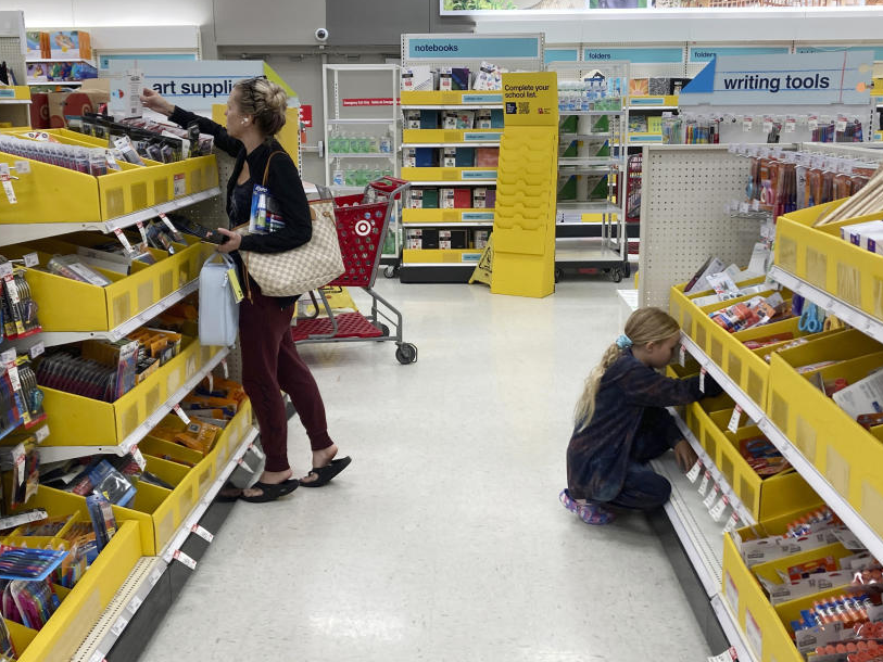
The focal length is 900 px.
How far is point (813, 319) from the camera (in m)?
2.805
